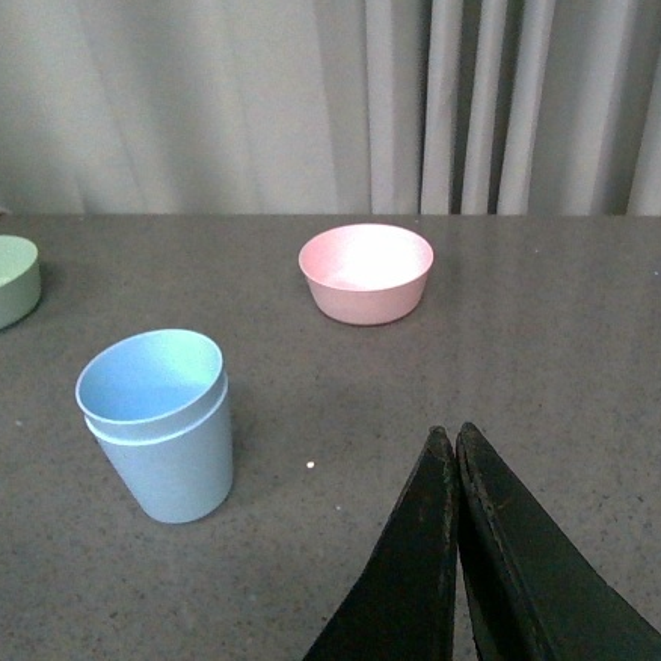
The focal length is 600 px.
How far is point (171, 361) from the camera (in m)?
0.36
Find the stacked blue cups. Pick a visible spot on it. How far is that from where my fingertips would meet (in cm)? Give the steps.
Where the fingertips would meet: pixel (450, 441), depth: about 10.0 cm
Stacked blue cups: pixel (159, 424), depth: about 29.8 cm
Forward = object depth - fingertip depth = 29.8 - 10.0 = 19.8 cm
Right of the fingertips: about -12.9 cm
Down from the fingertips: about 3.7 cm
Distance = sqrt(forward^2 + right^2 + down^2) = sqrt(19.8^2 + (-12.9)^2 + 3.7^2) = 23.9 cm
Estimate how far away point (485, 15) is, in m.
0.58
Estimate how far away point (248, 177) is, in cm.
70.5
